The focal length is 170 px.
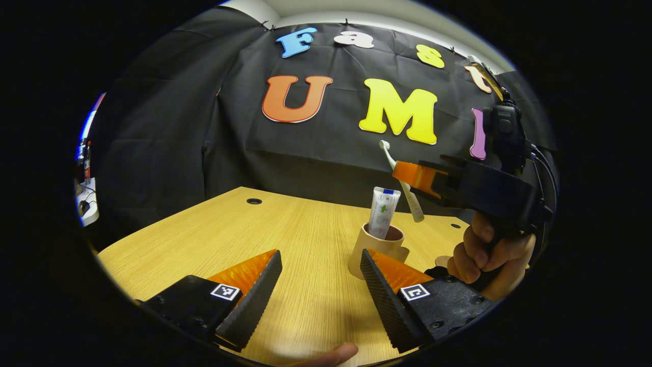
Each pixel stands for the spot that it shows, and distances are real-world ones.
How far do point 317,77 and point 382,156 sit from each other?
481 millimetres

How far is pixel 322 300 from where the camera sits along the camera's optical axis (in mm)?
166

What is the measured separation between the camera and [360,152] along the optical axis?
0.581 meters

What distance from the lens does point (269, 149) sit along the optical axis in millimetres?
598

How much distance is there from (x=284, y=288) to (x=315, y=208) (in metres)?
0.361

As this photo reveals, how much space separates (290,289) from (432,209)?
714 millimetres

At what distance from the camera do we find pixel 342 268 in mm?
245

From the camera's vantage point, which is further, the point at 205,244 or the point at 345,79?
the point at 345,79

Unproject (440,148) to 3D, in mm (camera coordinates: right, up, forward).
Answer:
(495, 190, 543)

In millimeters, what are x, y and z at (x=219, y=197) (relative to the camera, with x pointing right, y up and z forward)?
(-343, -36, 456)

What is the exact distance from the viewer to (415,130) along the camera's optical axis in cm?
54.6

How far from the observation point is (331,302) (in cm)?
16.5

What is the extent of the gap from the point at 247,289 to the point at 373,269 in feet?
0.301

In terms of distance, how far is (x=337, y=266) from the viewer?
0.250 meters

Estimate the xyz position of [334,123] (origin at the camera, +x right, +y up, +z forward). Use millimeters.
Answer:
(39, 279, 577)

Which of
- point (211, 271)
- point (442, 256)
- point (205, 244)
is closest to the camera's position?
point (211, 271)

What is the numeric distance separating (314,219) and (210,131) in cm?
63.5

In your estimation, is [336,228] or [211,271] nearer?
[211,271]

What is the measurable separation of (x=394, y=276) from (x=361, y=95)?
2.254ft

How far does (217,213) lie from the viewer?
13.76 inches

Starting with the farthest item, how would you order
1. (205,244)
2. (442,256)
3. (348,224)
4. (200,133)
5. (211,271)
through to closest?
(200,133) > (348,224) > (442,256) > (205,244) > (211,271)

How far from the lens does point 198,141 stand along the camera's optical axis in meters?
0.537
